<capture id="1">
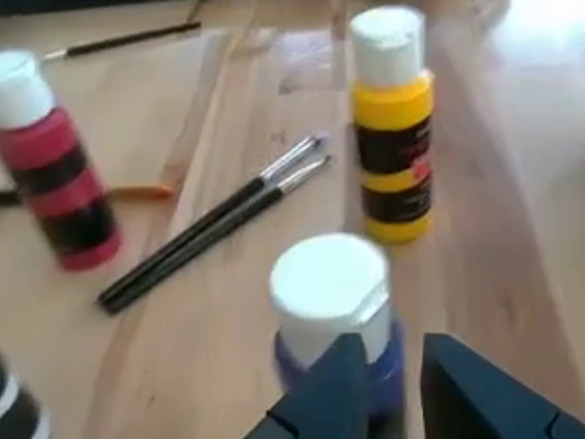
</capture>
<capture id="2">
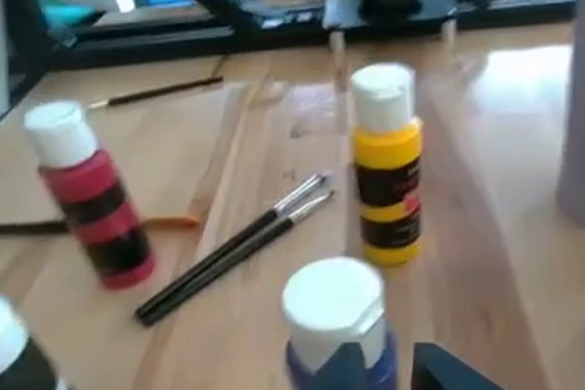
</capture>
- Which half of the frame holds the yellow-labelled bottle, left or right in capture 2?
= right
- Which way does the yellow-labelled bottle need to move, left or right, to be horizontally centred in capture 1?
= left
